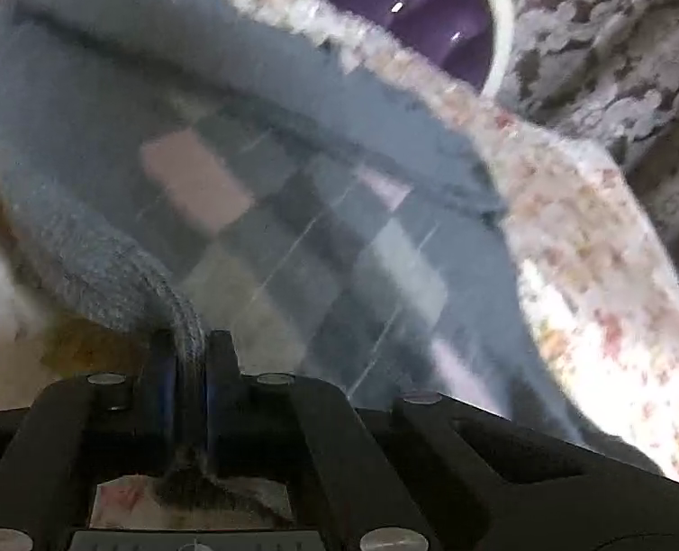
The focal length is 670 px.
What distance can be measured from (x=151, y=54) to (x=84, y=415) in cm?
31.1

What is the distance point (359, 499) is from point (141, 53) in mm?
331

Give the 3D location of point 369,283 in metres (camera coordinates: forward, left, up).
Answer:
(0.345, -0.016, -0.004)

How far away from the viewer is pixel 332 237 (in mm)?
355

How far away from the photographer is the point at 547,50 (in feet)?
3.069

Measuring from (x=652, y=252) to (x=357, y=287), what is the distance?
0.703m

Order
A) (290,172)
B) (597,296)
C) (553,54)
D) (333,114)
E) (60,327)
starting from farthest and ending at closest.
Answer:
(553,54), (597,296), (333,114), (290,172), (60,327)

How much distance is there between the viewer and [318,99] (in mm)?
454

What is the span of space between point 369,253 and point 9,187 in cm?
20.4

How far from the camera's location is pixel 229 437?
96 mm

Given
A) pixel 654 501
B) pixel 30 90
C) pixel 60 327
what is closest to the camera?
pixel 654 501

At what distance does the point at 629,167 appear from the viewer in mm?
1031

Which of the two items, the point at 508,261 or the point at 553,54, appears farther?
the point at 553,54

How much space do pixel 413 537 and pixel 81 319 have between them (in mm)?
166

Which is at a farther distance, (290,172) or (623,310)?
(623,310)

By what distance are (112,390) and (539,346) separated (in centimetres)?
43.3

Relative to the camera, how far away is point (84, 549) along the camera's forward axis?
6.3 cm

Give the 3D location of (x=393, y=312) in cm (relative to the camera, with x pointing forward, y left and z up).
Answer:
(33.6, -2.8, -1.9)

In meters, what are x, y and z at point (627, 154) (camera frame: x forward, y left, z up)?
(1.017, -0.479, 0.180)

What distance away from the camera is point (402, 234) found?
0.417 meters

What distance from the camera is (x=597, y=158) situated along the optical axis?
966 millimetres

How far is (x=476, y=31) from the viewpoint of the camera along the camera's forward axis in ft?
2.818

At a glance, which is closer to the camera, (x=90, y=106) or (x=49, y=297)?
(x=49, y=297)
